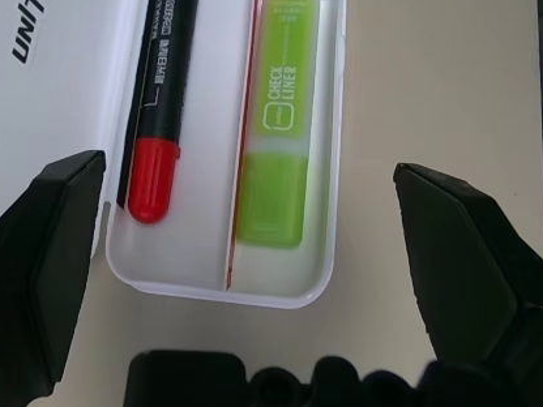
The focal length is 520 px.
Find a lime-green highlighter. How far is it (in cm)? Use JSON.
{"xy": [277, 131], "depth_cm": 20.0}
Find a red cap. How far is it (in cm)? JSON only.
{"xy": [155, 154], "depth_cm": 20.4}
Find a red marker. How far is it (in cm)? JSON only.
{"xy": [176, 4], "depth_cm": 22.2}
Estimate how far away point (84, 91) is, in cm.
20.6
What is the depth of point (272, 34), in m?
0.213
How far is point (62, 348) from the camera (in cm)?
9.3
